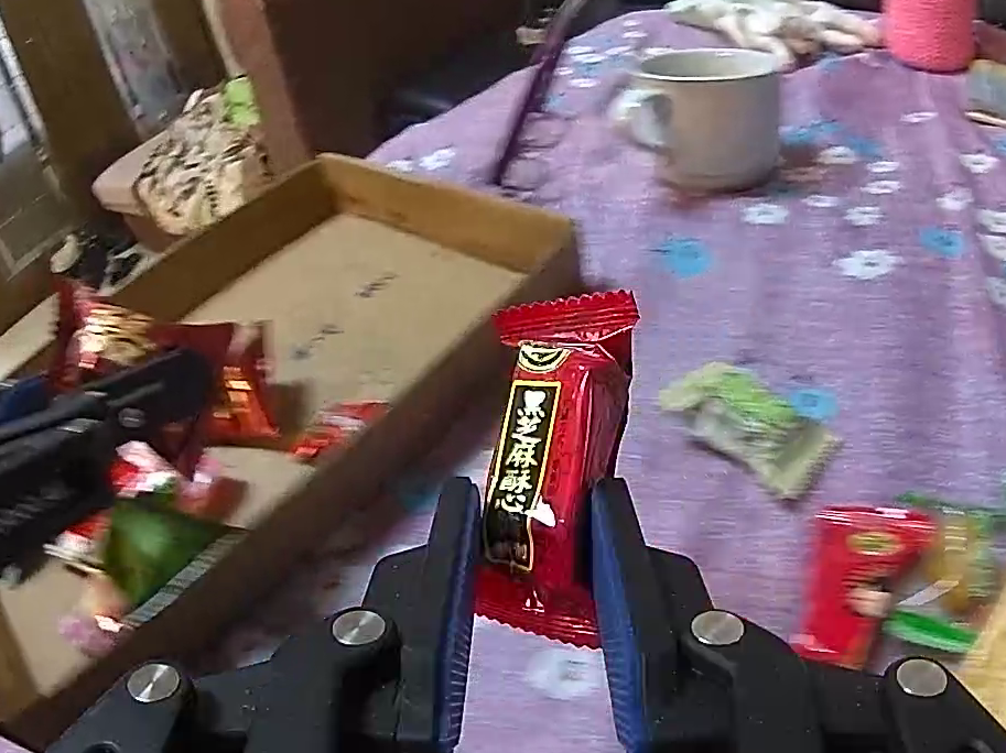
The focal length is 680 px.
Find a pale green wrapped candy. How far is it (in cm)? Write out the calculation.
Pixel: (752, 426)
Edge pixels: (724, 457), (771, 391)
Size in pixels = sqrt((771 - 724)^2 + (457 - 391)^2) = 81 px
Real size ≈ 2.7 cm
Distance from the camera = focal length * real size / size in pixels = 680 * 2.7 / 81 = 22.7 cm
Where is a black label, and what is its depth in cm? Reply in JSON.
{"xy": [521, 464], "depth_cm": 12.4}
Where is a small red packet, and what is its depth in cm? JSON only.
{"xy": [856, 586], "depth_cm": 15.6}
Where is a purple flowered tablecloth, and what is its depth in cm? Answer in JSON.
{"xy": [922, 333], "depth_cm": 23.9}
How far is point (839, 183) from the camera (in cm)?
34.1
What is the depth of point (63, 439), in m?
0.114
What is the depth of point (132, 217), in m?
2.186
